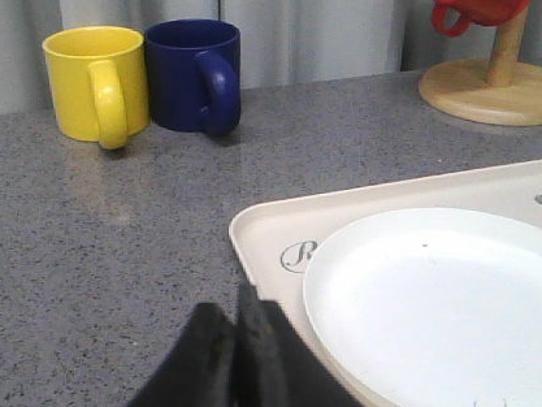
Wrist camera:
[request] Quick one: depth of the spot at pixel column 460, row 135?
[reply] about 0.579m
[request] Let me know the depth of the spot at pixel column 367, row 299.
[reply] about 0.388m
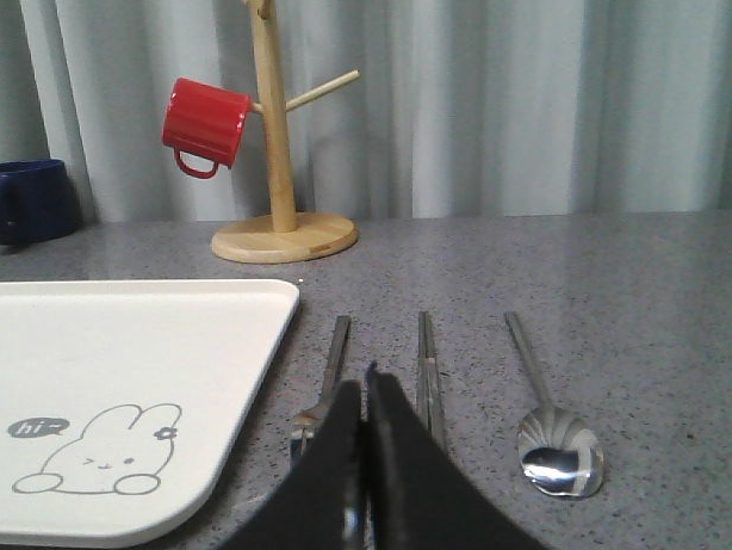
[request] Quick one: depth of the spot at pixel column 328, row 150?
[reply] about 0.658m
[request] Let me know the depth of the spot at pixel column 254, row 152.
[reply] about 0.676m
